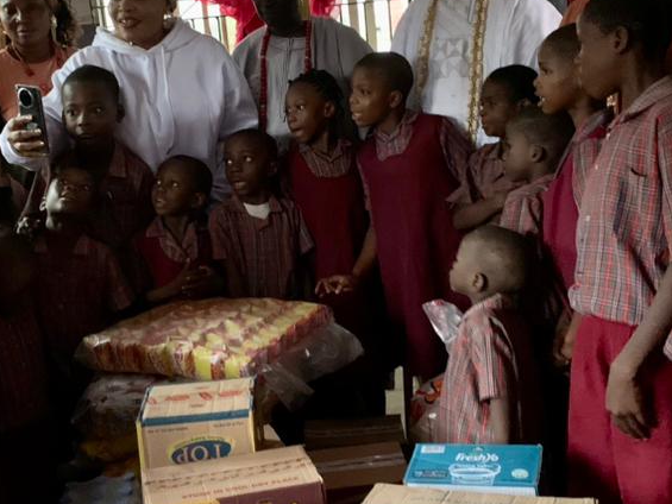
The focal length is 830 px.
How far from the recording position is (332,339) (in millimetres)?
2402

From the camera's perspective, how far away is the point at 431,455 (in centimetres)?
178

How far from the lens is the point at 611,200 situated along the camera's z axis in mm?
1705

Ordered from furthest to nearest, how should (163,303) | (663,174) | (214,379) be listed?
(163,303)
(214,379)
(663,174)

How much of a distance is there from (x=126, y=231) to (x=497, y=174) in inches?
46.3

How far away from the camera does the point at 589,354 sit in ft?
5.94

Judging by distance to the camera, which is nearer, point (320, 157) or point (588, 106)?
point (588, 106)

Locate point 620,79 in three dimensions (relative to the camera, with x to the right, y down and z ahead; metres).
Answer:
(0.61, -0.37, 1.77)

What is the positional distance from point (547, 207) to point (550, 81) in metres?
0.32

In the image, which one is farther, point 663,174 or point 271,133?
point 271,133

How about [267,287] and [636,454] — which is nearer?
[636,454]

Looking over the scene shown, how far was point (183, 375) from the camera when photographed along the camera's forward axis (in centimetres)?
211

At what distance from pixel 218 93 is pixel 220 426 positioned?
1279mm

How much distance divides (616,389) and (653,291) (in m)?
0.21

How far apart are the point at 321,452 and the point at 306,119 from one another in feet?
3.33

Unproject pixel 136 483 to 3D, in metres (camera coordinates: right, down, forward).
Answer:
(-0.50, 0.58, 2.12)

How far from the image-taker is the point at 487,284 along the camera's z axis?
2.14m

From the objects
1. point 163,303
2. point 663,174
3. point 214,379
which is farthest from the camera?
point 163,303

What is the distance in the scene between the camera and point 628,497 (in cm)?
180

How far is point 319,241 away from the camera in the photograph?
2728 mm

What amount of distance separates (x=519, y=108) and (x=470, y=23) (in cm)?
51

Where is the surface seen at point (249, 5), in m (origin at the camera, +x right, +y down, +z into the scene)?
(-0.64, -1.83, 5.98)

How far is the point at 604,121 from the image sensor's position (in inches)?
76.8
